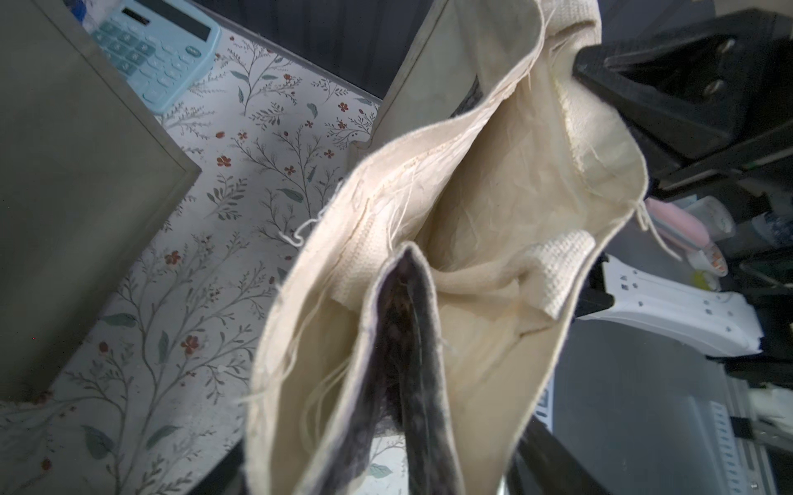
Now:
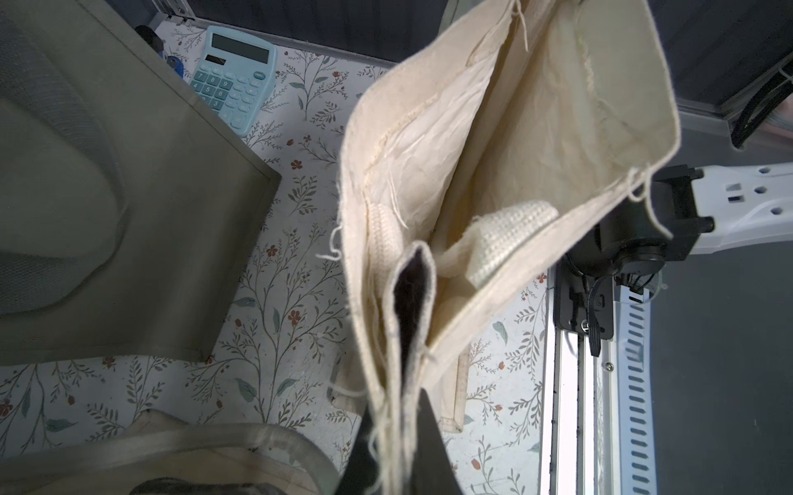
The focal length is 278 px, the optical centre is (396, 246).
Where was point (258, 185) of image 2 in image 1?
[168, 174]
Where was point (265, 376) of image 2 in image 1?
[133, 423]
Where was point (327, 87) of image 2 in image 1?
[275, 87]
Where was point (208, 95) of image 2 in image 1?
[117, 54]
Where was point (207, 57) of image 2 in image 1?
[124, 10]
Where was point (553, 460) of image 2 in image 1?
out of view
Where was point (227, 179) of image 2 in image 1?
[123, 159]
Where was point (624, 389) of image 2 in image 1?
hidden
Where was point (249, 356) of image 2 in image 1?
[112, 393]
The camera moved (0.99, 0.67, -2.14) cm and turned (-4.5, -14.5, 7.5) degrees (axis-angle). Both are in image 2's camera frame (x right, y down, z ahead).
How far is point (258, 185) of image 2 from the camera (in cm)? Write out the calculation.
Same point in image 1: (168, 174)
Lens distortion: small
Without the rotation = (168, 174) rotated by (4.5, 14.5, -7.5) degrees = (257, 185)
Shift in x = 257 - 258 = -1 px, too small to triangulate
Depth by eye ~ 37.1 cm
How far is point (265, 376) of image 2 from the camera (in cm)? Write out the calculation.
Same point in image 1: (133, 423)
Lens distortion: small, but non-square pixels can throw off triangulation
Depth by eye ~ 33.0 cm
